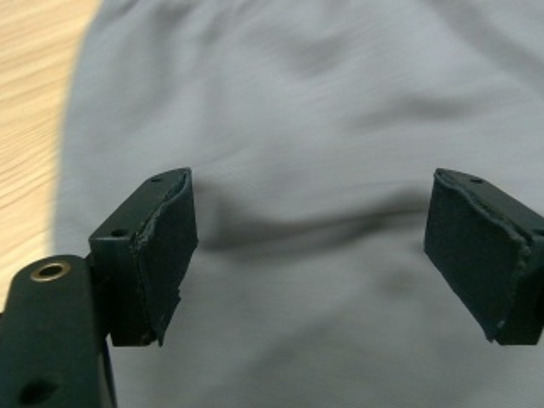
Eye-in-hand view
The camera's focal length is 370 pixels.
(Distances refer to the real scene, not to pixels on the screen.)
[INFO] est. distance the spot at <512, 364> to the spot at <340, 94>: 11 cm
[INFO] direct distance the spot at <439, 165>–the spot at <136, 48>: 14 cm
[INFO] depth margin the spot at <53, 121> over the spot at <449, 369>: 5 cm
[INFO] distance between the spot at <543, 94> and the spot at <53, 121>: 21 cm
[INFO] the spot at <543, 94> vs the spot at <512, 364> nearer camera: the spot at <512, 364>
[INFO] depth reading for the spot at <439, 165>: 14 cm
